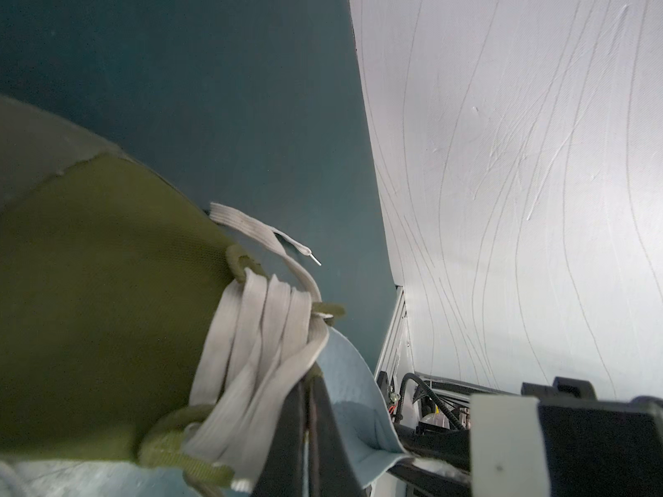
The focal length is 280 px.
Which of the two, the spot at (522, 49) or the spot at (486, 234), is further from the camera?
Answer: the spot at (486, 234)
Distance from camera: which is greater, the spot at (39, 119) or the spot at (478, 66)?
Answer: the spot at (478, 66)
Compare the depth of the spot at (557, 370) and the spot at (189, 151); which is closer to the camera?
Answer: the spot at (189, 151)
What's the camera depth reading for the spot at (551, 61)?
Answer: 15.6in
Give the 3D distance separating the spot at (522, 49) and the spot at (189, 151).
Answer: 18.3in
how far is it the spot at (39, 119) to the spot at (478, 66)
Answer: 20.0in
